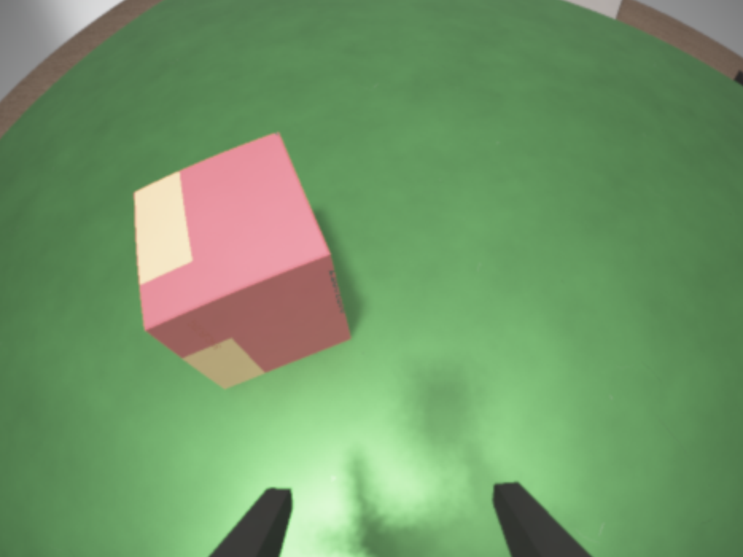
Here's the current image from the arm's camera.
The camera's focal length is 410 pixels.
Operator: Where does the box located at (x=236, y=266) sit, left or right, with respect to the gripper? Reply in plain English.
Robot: left
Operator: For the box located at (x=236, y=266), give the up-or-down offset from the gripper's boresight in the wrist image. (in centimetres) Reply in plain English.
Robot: That's 5.8 centimeters up, gripper frame.
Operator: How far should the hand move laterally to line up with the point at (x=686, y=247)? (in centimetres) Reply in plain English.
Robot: 23.3 centimeters to the right, roughly.
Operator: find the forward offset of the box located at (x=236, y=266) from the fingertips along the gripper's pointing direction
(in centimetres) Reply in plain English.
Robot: Looks like 5.8 centimeters.
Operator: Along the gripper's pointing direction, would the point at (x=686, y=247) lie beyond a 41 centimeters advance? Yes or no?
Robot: no
